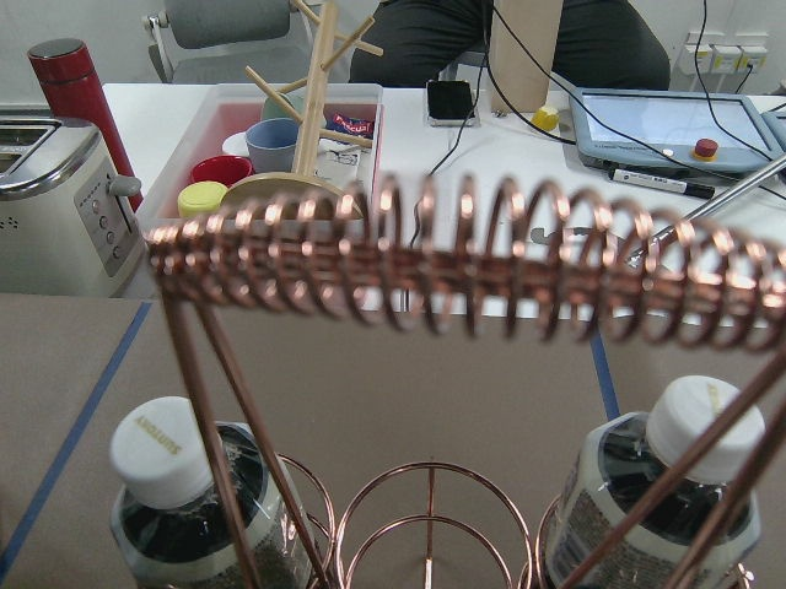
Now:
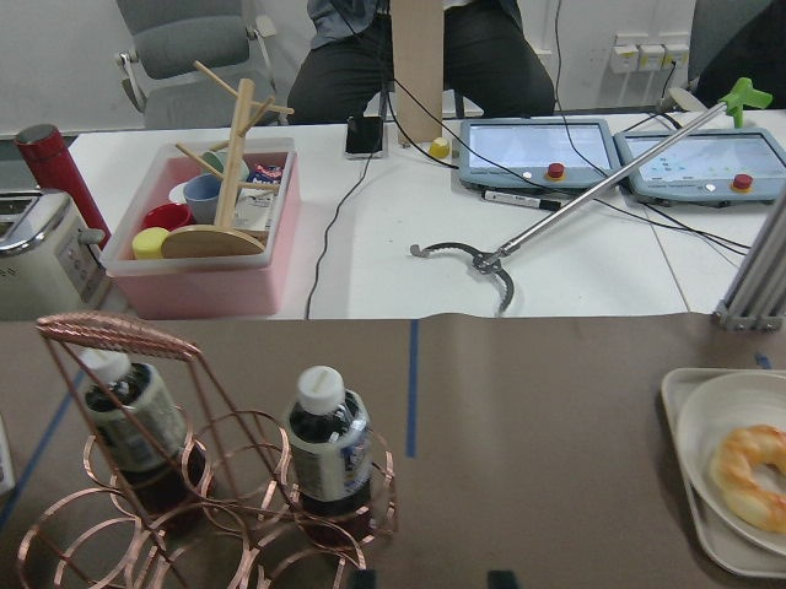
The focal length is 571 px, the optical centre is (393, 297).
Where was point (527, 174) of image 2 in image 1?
[668, 151]
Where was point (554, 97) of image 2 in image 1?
[669, 74]
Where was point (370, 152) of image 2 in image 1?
[461, 119]
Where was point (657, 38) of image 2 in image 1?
[733, 38]
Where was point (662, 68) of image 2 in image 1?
[736, 71]
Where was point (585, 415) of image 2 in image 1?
out of view
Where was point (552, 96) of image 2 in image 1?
[667, 72]
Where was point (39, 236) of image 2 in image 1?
[54, 175]
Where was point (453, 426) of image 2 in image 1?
hidden
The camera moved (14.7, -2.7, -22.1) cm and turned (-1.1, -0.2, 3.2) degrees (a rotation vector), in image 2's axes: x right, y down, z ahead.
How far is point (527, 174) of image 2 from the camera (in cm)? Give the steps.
In image 1: (668, 151)
Lens distortion: small
With the camera's turn undone = (668, 151) rotated by (1.1, 0.2, -3.2) degrees = (663, 124)
Disparity in x = 663 − 527 = 136 px
Pixels from centre = 663 − 393 = 270 px
Depth = (focal length × move right − pixels from centre × move ahead) / disparity = (571 × 14.7 − 270 × (-22.1)) / 136 = (8393.7 − (-5967)) / 136 = 14360.7 / 136 = 105.6 cm
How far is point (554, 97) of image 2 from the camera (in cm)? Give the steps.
In image 1: (669, 74)
Lens distortion: small
With the camera's turn undone = (669, 74) rotated by (1.1, 0.2, -3.2) degrees = (660, 46)
Disparity in x = 660 − 554 = 106 px
Pixels from centre = 660 − 393 = 267 px
Depth = (focal length × move right − pixels from centre × move ahead) / disparity = (571 × 14.7 − 267 × (-22.1)) / 106 = (8393.7 − (-5900.7)) / 106 = 14294.4 / 106 = 134.9 cm
